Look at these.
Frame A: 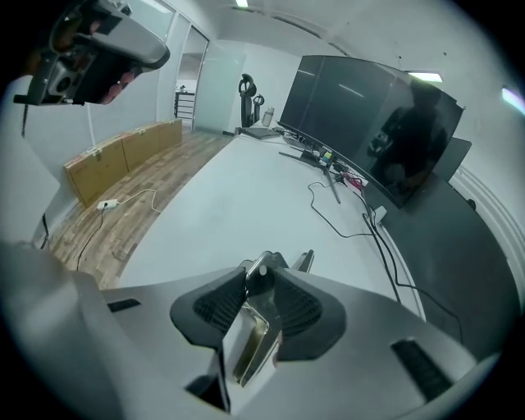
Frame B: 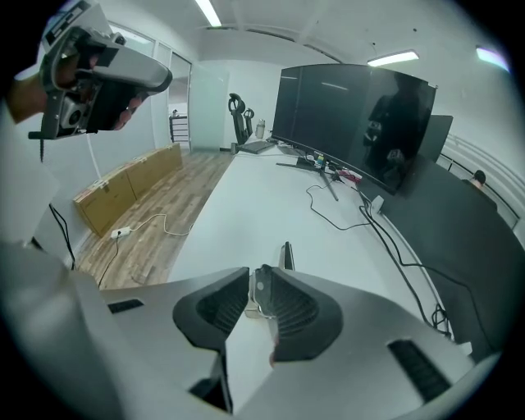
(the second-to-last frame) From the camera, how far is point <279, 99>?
2437 mm
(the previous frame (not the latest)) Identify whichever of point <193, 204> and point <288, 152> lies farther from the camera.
point <288, 152>
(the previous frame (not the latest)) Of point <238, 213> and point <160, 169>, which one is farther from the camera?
point <160, 169>
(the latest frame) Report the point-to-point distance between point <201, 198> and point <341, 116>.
1628 mm
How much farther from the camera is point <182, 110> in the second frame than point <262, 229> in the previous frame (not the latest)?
2233 mm
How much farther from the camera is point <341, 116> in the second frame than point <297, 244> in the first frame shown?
135 mm
